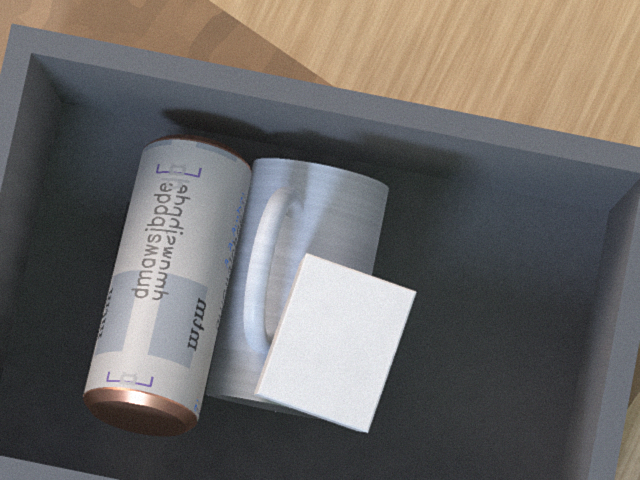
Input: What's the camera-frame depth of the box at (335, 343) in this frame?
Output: 941 millimeters
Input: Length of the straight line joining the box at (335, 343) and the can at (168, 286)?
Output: 93 millimeters
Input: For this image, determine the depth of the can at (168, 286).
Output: 990 millimeters
